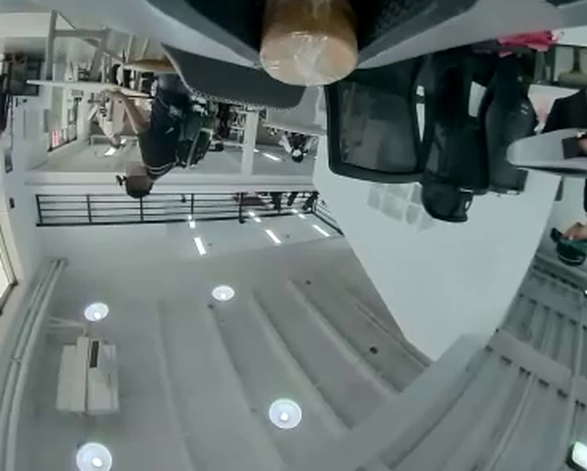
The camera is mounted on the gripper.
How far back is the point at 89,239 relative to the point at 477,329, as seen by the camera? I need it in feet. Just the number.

9.4

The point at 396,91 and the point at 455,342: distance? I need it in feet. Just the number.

6.8

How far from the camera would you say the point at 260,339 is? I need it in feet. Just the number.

19.1

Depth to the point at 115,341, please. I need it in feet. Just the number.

15.0

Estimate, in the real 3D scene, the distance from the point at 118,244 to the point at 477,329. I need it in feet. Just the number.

21.9

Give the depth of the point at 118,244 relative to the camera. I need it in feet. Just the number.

16.8

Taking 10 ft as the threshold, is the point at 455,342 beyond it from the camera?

no

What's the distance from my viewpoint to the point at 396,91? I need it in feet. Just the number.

2.6

